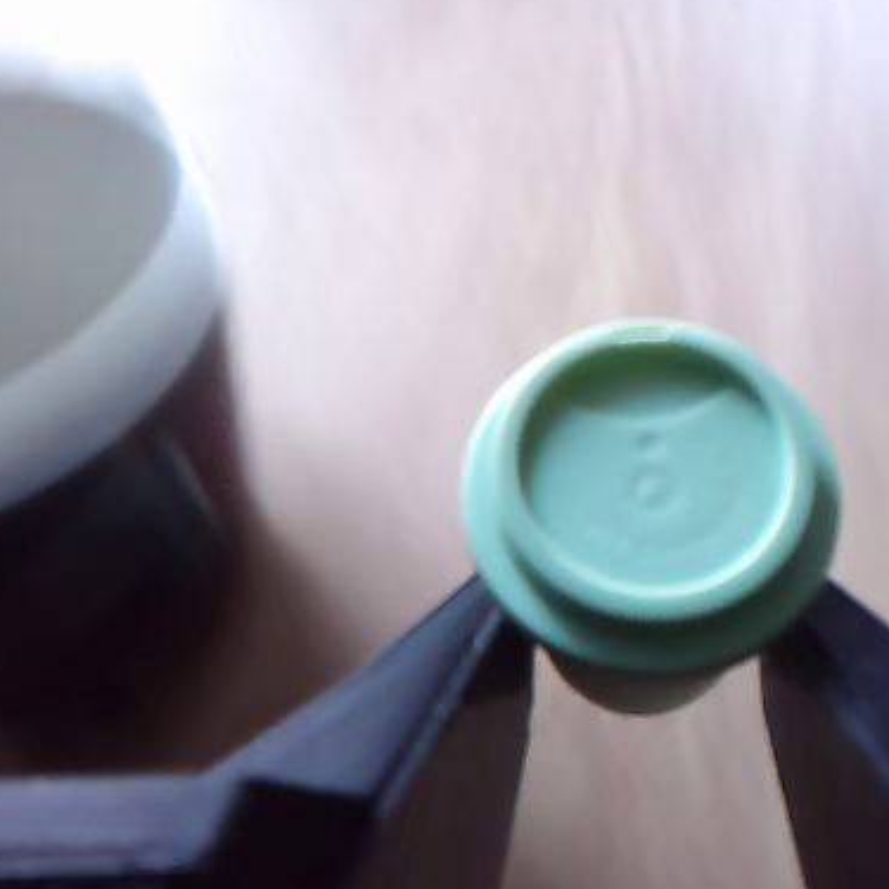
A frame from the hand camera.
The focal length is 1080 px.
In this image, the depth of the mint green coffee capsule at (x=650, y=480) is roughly 10.0 cm.
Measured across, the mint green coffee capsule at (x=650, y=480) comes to 3.5 cm.
